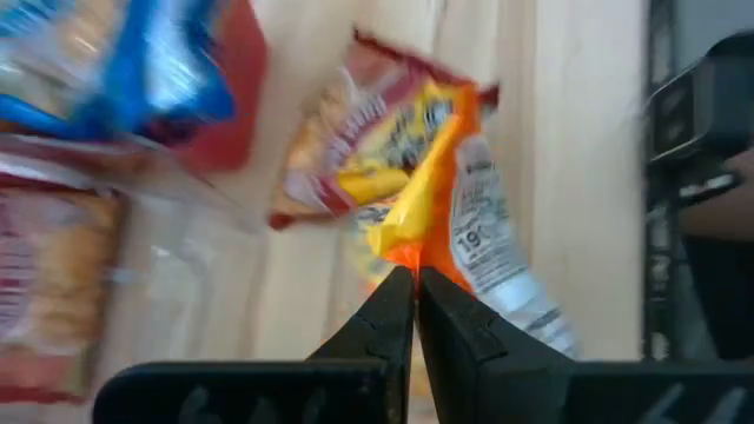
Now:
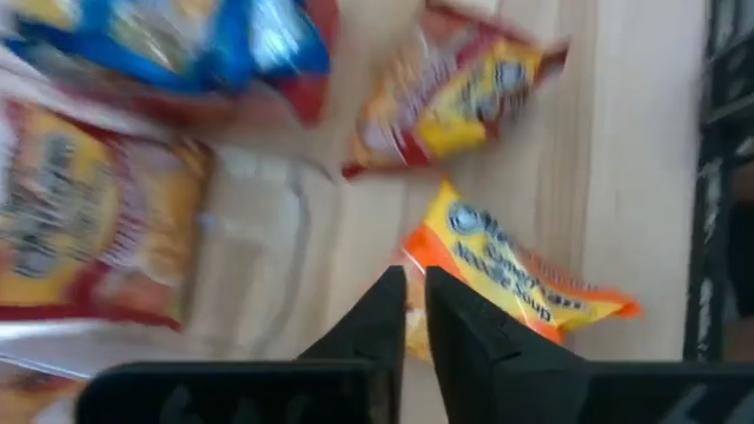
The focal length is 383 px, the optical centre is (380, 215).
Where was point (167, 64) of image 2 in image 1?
[50, 108]
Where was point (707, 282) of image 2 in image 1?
[659, 335]
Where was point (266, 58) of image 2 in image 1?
[163, 100]
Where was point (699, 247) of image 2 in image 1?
[650, 297]
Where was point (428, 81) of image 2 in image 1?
[355, 123]
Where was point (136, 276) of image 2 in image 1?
[19, 350]
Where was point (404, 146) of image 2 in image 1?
[324, 195]
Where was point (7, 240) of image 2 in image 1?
out of view
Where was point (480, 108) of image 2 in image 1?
[407, 152]
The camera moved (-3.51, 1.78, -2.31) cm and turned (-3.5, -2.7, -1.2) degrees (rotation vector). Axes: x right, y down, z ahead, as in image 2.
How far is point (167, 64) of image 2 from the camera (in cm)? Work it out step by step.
Match in image 1: (50, 108)
Lens distortion: small
With the camera's turn undone = (50, 108) rotated by (3.5, 2.7, 1.2) degrees = (77, 80)
Parallax in x = 77 - 167 = -90 px
Pixels from centre = 77 - 380 = -303 px
Depth = (focal length × move right - pixels from centre × move ahead) / parallax = (383 × (-3.51) - (-303) × (-2.31)) / (-90) = (-1344.33 - 699.93) / (-90) = -2044.26 / (-90) = 22.7 cm
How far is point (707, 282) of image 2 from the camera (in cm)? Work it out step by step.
Match in image 1: (659, 335)
Lens distortion: small
With the camera's turn undone = (659, 335) rotated by (3.5, 2.7, 1.2) degrees = (680, 320)
Parallax in y = 320 - 282 = 38 px
Pixels from centre = 320 - 215 = 105 px
Depth = (focal length × move down - pixels from centre × move ahead) / parallax = (383 × 1.78 - 105 × (-2.31)) / 38 = (681.74 - (-242.55)) / 38 = 924.29 / 38 = 24.3 cm
